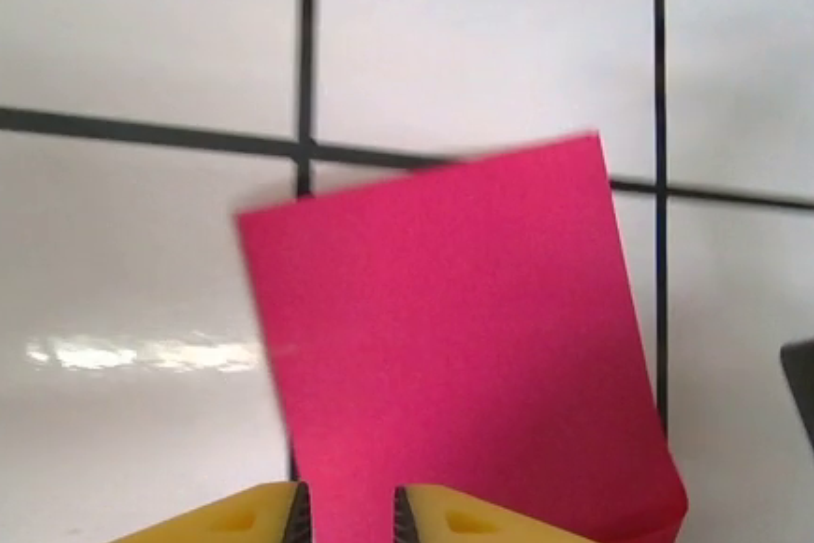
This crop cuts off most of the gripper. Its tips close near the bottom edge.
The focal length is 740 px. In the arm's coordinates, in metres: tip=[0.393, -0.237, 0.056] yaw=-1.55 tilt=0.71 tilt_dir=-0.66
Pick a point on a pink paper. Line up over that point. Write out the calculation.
Pink paper: pixel (448, 319)
Spot straight below the gripper: (228, 451)
Offset right in the image ≈ 0.048 m
Offset up in the image ≈ 0.024 m
Image right, in the arm's axes = (cos(yaw), sin(yaw)) = (cos(-1.55), sin(-1.55)) = (0.021, -1.000)
Image up, in the arm's axes = (-sin(yaw), cos(yaw)) = (1.000, 0.021)
Move = offset right × image right + offset up × image up = 0.048 × (0.021, -1.000) + 0.024 × (1.000, 0.021) = (0.025, -0.047) m
Target = tip + move = (0.393, -0.237) + (0.025, -0.047) = (0.418, -0.284) m
Distance to move = √(0.025² + (-0.047)²) = 0.053 m
Lined up already (within 0.02 m)? 0.053 ≥ 0.02, so no
